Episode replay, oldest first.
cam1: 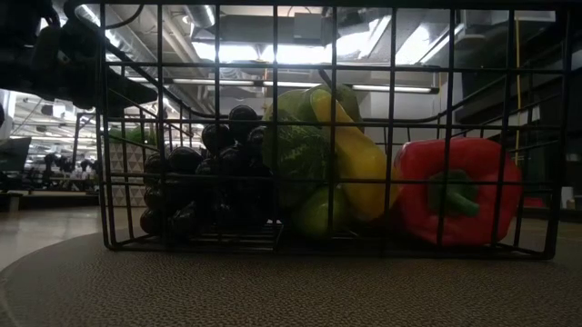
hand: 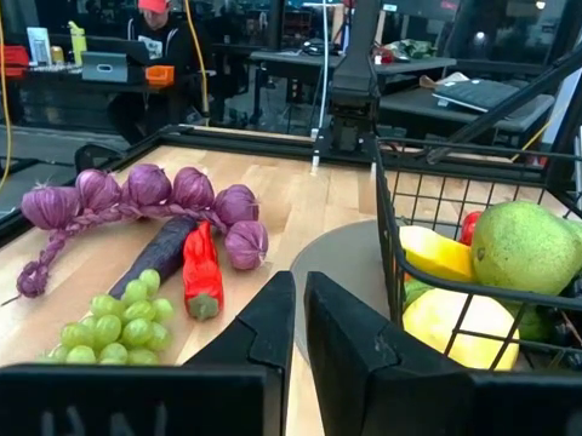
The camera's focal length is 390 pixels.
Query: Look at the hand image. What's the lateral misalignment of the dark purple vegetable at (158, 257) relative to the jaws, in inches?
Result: Left 4.7 in.
